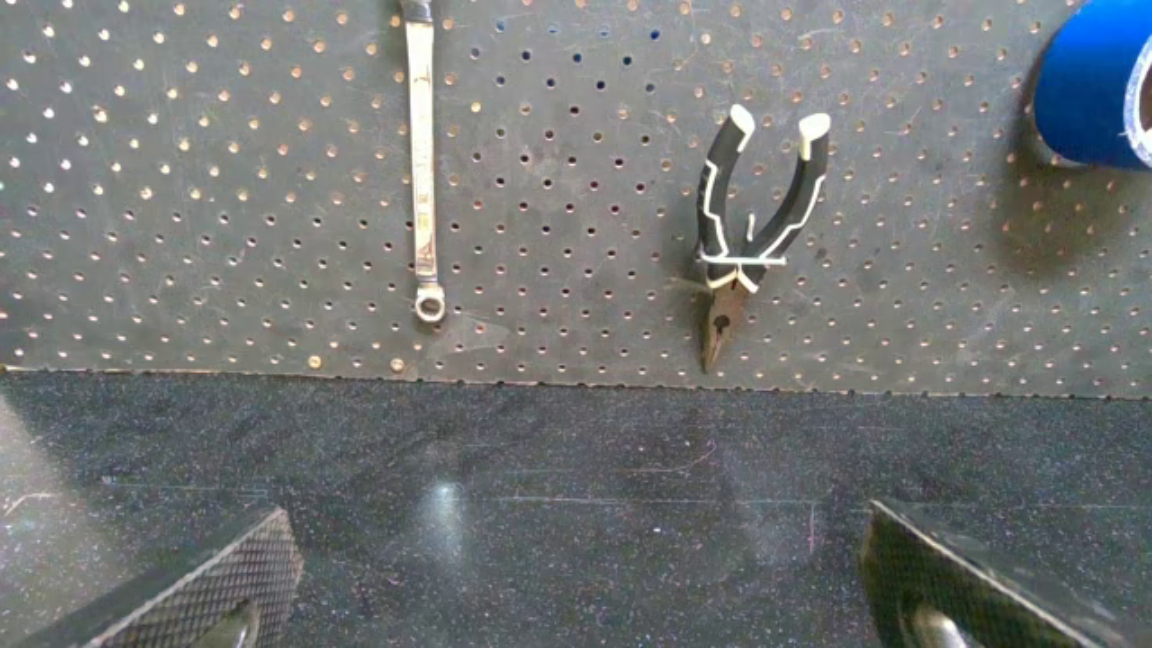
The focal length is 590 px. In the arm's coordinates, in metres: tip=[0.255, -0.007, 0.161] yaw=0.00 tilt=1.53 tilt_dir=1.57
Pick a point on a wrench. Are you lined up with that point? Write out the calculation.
Wrench: pixel (420, 162)
Going straight down, the gripper lands: below the image
Error right in the image ~ -0.094 m
Error up in the image ~ 0.247 m
Image right, in the arm's axes = (cos(yaw), sin(yaw)) = (cos(0.00), sin(0.00)) = (1.000, 0.000)
Image up, in the arm's axes = (-sin(yaw), cos(yaw)) = (0.000, 1.000)
Move = error right * image right + error up * image up = -0.094 * (1.000, 0.000) + 0.247 * (0.000, 1.000) = (-0.094, 0.247) m
Target = tip + move = (0.255, -0.007) + (-0.094, 0.247) = (0.161, 0.240) m
Length of the move = sqrt((-0.094)**2 + 0.247**2) = 0.264 m
Lined up (within 0.02 m)? 0.264 >= 0.02, so no
